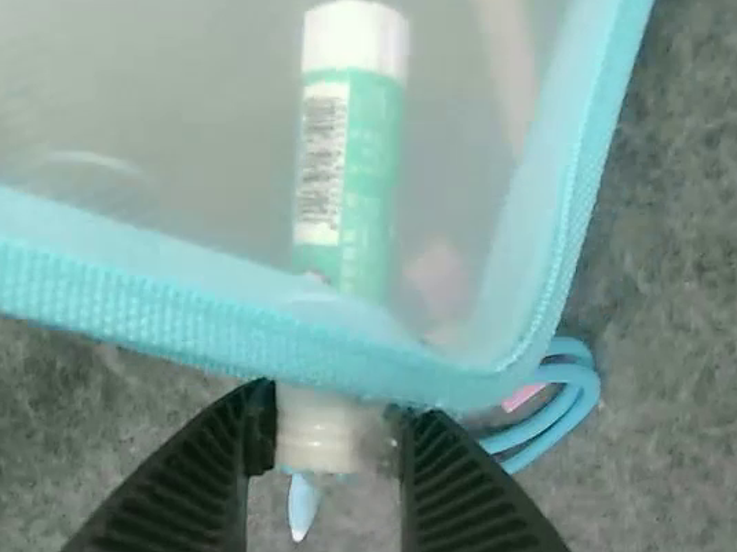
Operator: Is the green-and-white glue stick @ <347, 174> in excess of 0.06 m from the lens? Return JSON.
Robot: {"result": true}
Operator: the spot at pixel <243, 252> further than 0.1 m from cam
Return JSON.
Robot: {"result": true}
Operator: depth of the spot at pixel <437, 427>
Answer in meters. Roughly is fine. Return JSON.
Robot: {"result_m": 0.11}
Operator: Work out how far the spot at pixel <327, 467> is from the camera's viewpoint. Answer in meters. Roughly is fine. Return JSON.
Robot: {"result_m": 0.12}
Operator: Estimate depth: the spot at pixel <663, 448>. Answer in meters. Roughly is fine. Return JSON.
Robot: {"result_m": 0.22}
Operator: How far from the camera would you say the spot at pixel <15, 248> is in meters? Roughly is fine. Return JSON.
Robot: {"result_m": 0.10}
